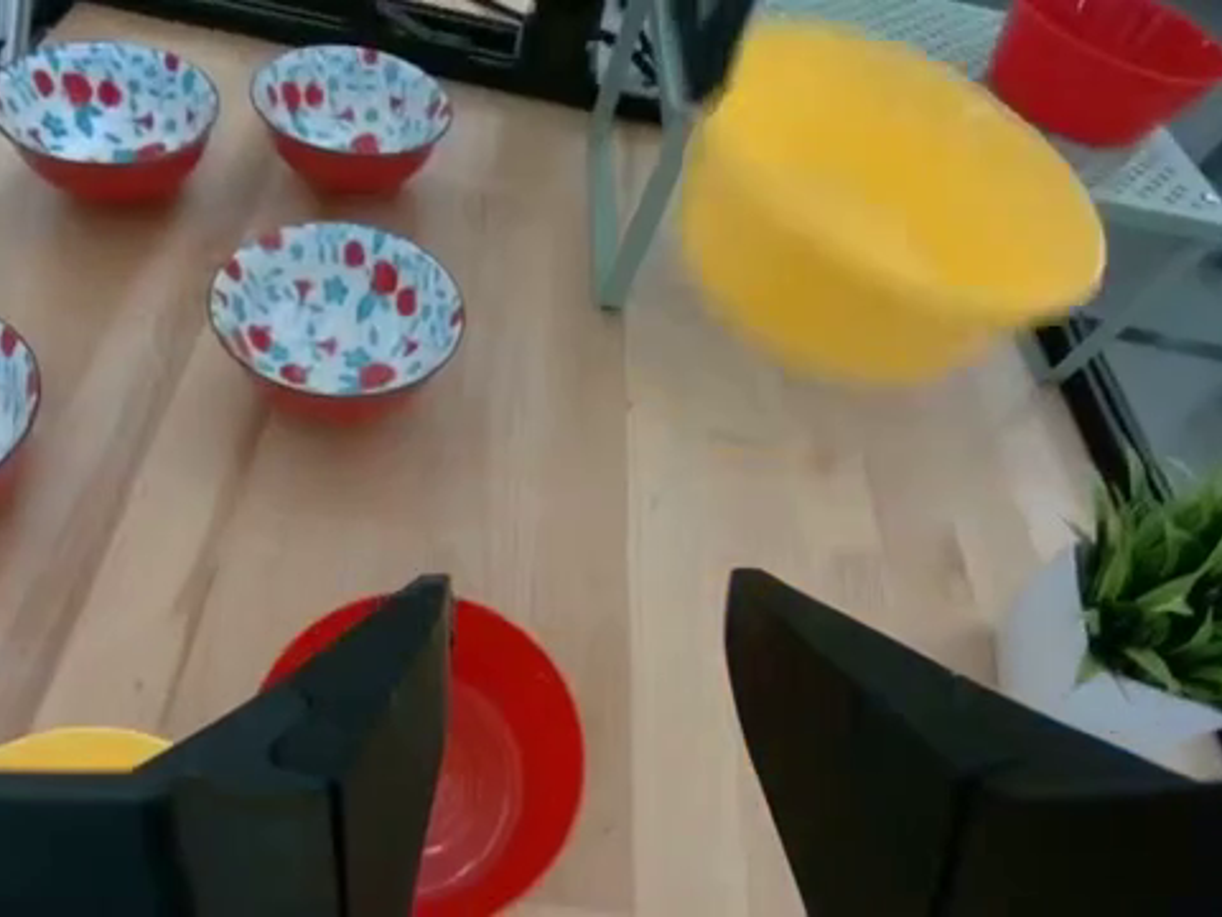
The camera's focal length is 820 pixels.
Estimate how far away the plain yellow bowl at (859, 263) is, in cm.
20.0
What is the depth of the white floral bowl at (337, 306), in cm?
42.7
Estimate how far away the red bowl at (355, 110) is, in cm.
50.2
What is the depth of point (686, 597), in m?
0.393
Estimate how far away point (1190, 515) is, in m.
0.315
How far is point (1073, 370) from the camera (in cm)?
53.1
